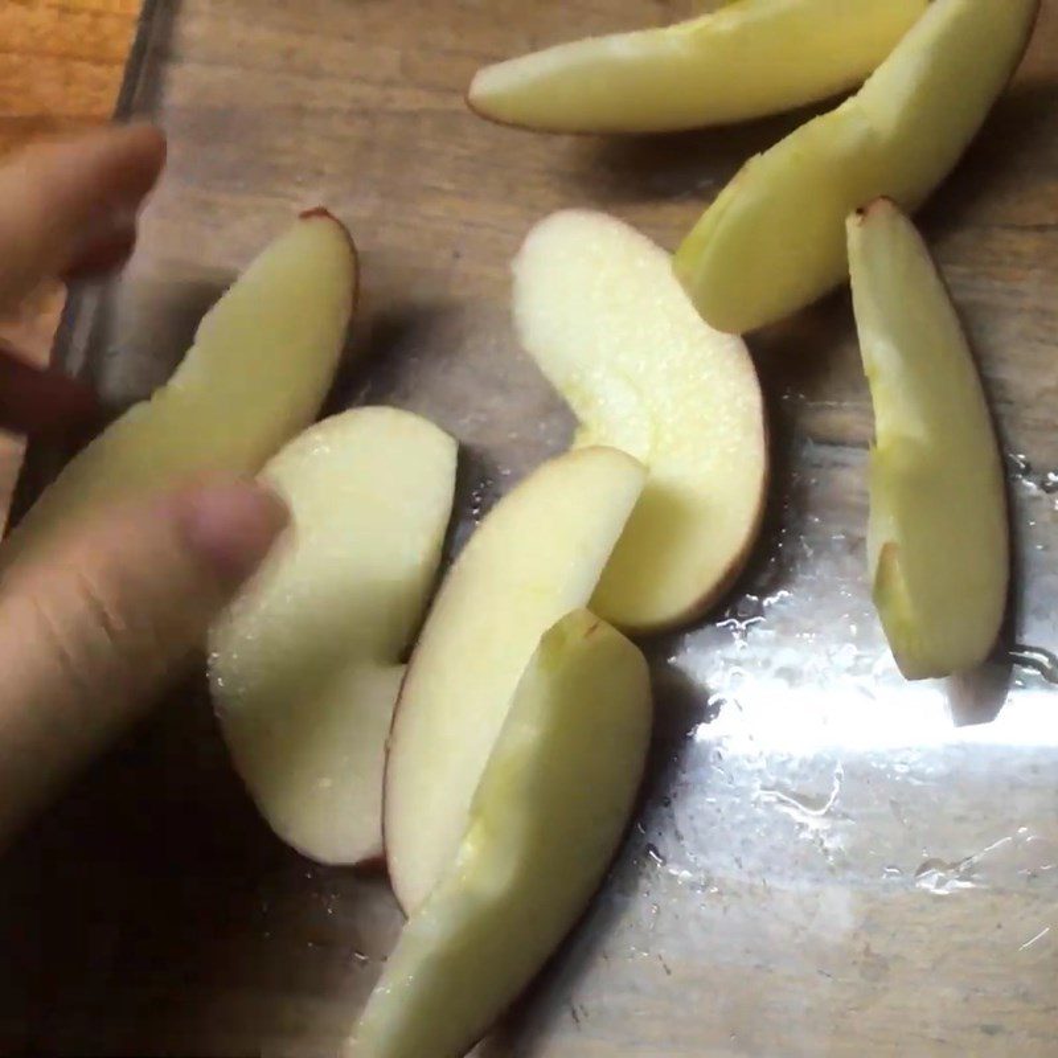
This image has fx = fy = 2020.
More than 40 centimeters between the camera and the cut apple at 927,458? True or false? False.
Now find how far the surface at 747,288 is from the surface at 597,99. Report lengths in centimeters. 4.4
Camera distance of the surface at 747,288, in centimeters? 30.9
From this vantage point, how far off is the surface at 247,164, in centimeters? 35.3
